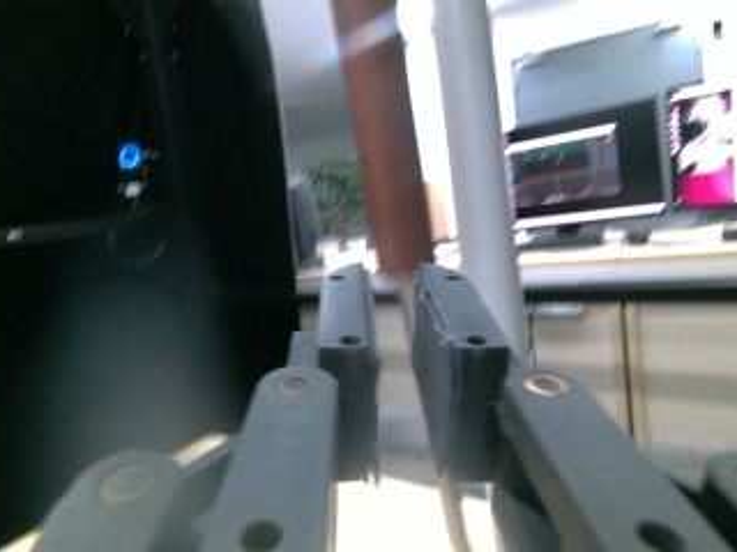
the surface at (567, 364)-the surface at (692, 67) closer to camera:
surface at (567, 364)
the monitors at (586, 155) distance to camera (meters):
1.59
closer one (the surface at (685, 56), the surface at (203, 311)):
surface at (203, 311)
sensor-to-surface at (521, 261) distance (meters):
1.44
measured distance the surface at (567, 364) to the monitors at (586, 155) (meters):
0.66
the surface at (696, 438) camera range (meters):
1.31
the surface at (675, 54) distance from viewpoint (meters):
3.52
